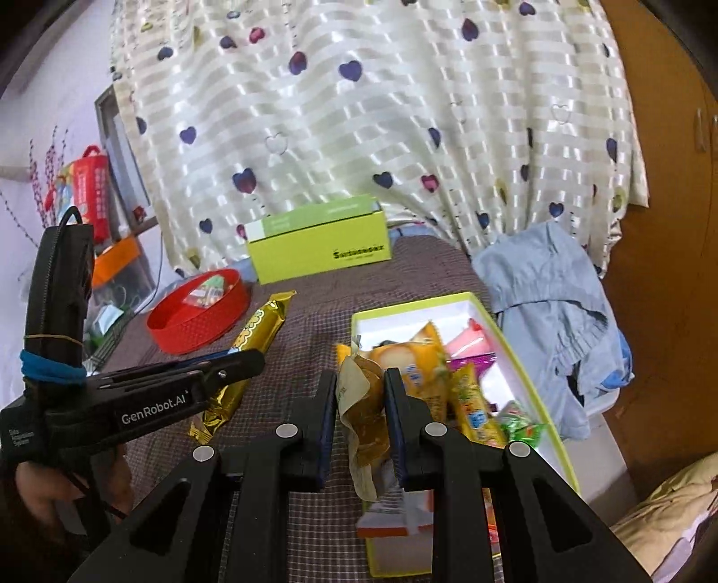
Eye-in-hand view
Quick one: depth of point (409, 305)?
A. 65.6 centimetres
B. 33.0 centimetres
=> B
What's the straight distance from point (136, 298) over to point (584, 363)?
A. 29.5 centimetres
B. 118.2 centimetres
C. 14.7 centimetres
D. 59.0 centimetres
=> B
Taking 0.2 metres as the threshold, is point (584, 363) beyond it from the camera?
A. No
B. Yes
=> B
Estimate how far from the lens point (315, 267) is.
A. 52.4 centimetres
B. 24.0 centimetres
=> A
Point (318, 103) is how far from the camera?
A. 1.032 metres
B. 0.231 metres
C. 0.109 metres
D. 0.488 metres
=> D
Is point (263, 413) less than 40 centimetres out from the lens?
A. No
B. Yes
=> B
